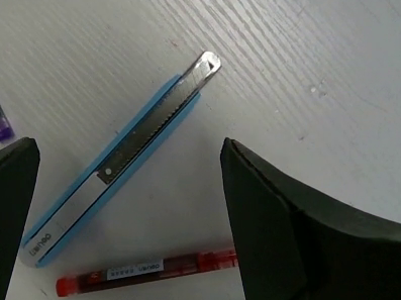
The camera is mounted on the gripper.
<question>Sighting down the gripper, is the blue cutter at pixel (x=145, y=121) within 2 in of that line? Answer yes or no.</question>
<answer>yes</answer>
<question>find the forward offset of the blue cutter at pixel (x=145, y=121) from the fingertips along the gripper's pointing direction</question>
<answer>1.4 in</answer>
